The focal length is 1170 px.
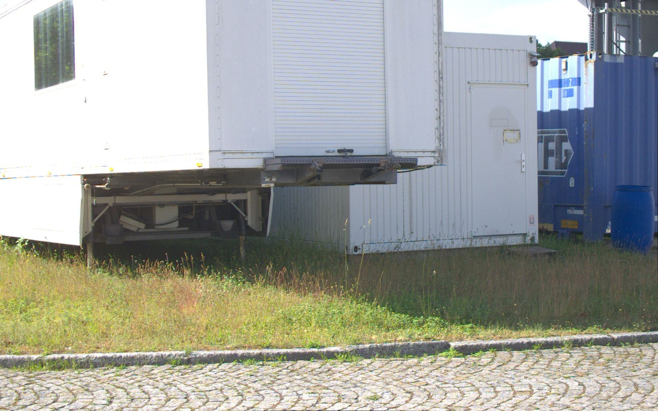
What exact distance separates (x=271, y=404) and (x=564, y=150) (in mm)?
10542

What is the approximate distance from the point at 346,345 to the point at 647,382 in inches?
94.0

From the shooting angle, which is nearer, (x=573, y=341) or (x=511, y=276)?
(x=573, y=341)

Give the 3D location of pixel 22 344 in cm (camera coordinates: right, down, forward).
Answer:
(-250, 117, 963)

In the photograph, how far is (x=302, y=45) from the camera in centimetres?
1061

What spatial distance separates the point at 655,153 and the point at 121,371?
34.5 ft

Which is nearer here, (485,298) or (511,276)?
(485,298)

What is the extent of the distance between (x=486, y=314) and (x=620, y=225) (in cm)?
709

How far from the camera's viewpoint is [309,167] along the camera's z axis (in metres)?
10.3

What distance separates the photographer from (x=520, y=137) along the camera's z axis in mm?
15771

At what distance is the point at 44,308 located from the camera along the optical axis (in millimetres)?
11378

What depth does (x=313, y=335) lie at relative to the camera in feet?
32.4

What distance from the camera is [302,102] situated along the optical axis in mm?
10630

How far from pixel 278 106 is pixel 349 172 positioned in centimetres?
87

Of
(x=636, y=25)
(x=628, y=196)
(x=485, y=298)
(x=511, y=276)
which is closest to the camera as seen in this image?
(x=485, y=298)

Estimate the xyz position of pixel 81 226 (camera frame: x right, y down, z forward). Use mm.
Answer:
(-2893, 292, 13869)

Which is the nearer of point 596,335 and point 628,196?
point 596,335

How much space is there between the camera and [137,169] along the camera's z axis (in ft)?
39.5

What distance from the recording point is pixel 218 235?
14.8 m

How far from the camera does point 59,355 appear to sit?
30.4 feet

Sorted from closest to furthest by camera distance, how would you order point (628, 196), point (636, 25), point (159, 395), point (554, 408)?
point (554, 408) < point (159, 395) < point (628, 196) < point (636, 25)

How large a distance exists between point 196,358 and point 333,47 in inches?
131

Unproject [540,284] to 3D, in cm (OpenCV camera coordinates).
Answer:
(218, 85, 1198)
